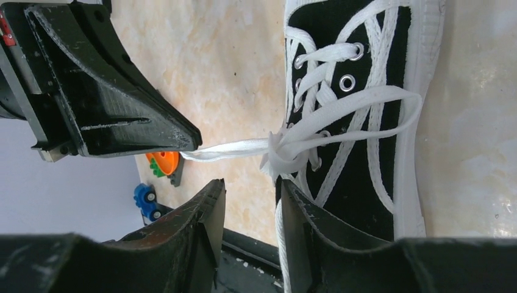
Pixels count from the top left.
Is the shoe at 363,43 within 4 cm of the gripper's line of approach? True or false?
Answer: False.
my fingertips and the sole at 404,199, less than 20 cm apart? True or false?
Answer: True.
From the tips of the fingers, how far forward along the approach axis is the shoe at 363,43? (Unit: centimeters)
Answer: 3.9 cm.
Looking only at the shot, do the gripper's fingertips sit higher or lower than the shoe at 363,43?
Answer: Lower.
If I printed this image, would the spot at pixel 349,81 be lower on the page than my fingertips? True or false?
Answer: False.
